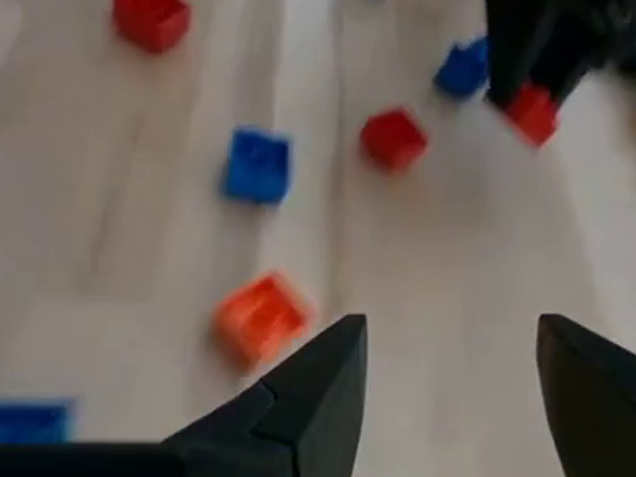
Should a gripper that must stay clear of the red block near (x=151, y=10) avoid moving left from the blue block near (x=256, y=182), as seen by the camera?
Yes
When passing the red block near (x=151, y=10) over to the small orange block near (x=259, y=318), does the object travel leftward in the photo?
No
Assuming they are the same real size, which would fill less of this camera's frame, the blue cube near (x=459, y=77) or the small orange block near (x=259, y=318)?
The blue cube
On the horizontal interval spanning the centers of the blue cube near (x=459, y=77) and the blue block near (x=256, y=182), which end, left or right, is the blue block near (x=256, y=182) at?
Left
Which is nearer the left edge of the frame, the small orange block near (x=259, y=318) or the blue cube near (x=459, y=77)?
The small orange block
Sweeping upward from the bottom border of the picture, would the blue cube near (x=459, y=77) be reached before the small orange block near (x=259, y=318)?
No
